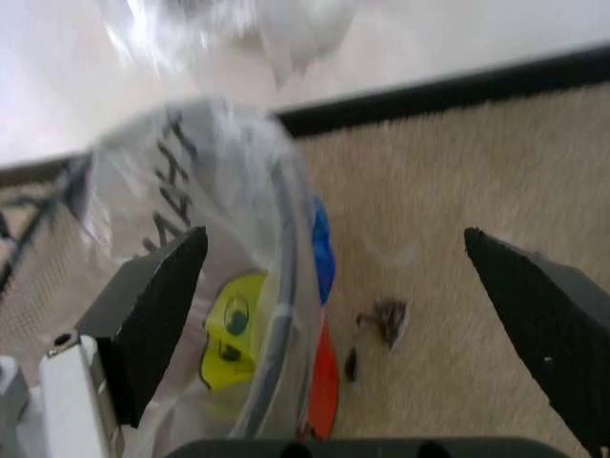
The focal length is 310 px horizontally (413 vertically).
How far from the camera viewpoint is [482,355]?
13.96 inches

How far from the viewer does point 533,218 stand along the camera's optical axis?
0.39 meters

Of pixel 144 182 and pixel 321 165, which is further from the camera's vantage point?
pixel 321 165

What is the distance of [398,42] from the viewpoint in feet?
1.35

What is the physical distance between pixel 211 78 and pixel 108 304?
0.44 meters

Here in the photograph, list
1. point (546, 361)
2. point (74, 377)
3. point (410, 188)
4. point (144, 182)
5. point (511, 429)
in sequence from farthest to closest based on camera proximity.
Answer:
point (410, 188)
point (511, 429)
point (144, 182)
point (546, 361)
point (74, 377)

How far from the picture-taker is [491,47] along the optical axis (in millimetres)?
407

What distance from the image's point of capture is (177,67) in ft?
1.21

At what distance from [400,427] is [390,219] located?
0.20m

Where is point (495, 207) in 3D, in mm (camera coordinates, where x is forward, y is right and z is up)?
(411, 257, 22)

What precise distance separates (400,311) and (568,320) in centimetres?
33.2

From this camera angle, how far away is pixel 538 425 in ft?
1.04

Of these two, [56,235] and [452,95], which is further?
[452,95]

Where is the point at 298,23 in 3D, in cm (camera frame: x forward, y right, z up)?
(27.8, -0.4, 13.9)

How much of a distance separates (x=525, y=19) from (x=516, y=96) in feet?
0.30

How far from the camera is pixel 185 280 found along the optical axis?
0.331 ft

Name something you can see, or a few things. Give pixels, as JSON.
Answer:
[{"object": "bin", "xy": [272, 316]}]

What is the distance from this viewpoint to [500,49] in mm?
408
